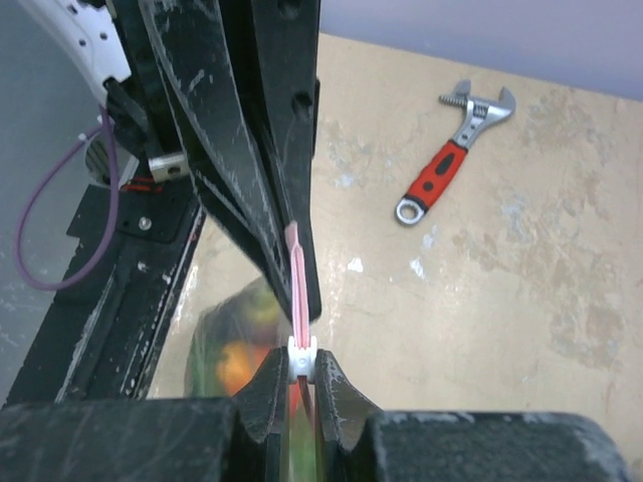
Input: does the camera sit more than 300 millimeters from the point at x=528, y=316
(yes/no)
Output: yes
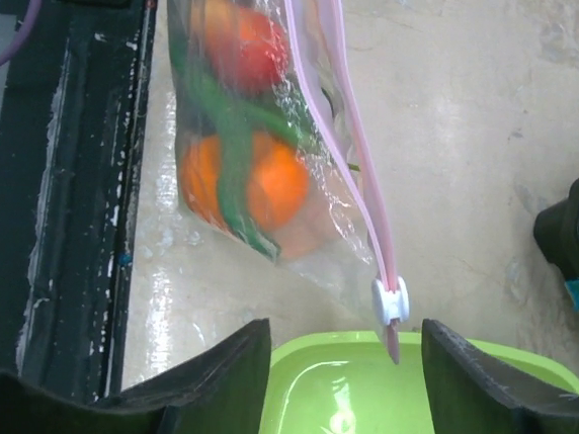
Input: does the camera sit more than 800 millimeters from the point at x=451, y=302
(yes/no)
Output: no
